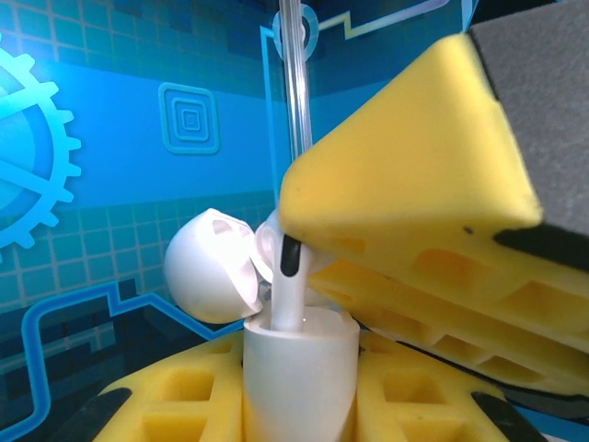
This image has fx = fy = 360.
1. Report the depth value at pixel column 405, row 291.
7 cm.
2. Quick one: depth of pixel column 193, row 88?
62 cm.
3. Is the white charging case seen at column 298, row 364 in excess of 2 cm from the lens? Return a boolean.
True
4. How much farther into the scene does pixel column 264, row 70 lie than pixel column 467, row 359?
67 cm.
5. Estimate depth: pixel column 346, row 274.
7 cm.
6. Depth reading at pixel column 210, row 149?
64 cm.
